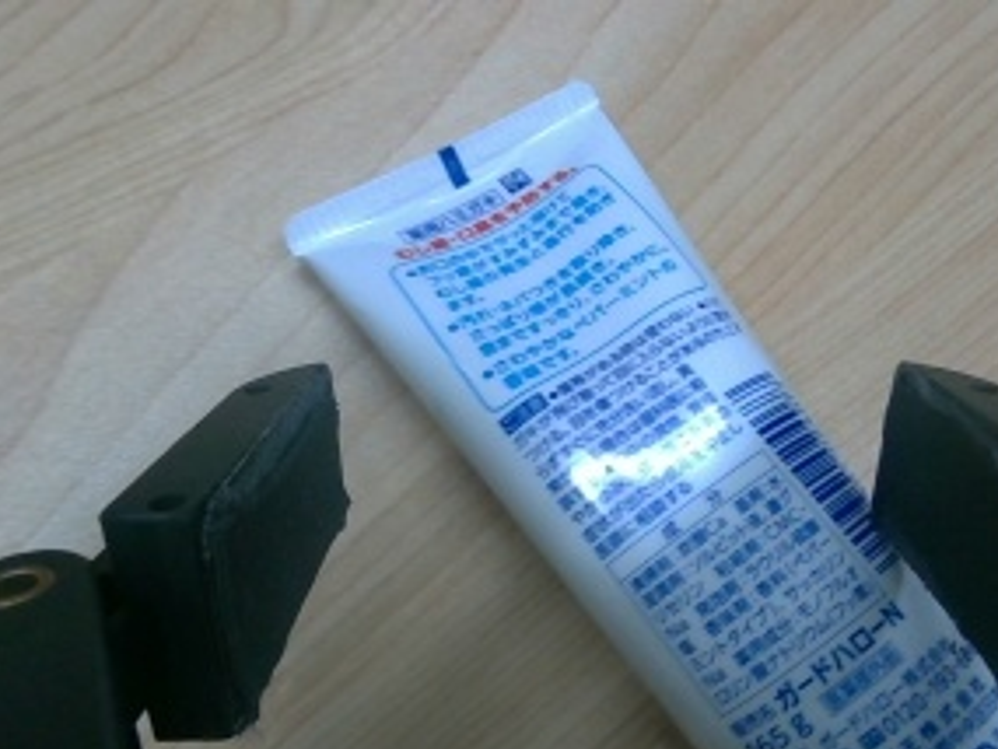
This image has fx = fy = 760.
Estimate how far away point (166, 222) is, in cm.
13.1
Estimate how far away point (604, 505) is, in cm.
10.5
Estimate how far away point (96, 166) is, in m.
0.13
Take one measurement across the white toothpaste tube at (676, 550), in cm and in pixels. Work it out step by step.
Physical size ≈ 4.1 cm
Edges: (590, 613), (825, 442)
Apparent size = √((825 − 590)² + (613 − 442)²) = 291 px
